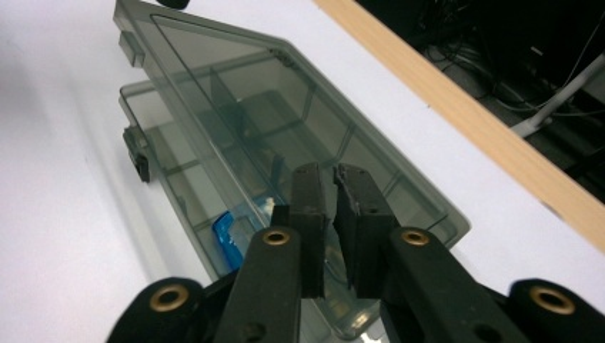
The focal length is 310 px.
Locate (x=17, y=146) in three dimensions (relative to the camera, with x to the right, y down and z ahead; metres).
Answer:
(-0.194, -0.017, 0.210)

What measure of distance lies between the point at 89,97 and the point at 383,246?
267 mm

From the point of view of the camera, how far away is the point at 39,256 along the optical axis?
173 mm

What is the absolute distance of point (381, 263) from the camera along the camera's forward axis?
7.6 cm

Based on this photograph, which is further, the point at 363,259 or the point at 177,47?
the point at 177,47

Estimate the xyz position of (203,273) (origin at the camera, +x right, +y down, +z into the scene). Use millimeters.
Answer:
(-58, 61, 184)

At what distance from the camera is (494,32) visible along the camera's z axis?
1.582 metres

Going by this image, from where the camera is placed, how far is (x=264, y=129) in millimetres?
252

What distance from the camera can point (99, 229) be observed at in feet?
0.617

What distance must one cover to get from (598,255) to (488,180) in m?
0.093

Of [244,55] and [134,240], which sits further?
[244,55]

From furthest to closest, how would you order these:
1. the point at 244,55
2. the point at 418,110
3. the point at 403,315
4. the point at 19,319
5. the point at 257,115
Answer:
the point at 418,110 → the point at 257,115 → the point at 244,55 → the point at 19,319 → the point at 403,315

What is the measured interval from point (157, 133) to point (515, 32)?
181.1 cm

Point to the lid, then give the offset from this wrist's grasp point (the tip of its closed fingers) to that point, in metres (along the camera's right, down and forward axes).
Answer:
(271,92), offset (-0.035, -0.076, 0.161)

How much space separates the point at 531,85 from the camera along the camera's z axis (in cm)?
162.7

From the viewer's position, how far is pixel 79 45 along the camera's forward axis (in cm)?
28.0

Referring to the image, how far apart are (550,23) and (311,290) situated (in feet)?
6.100

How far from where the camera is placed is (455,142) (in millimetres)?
293
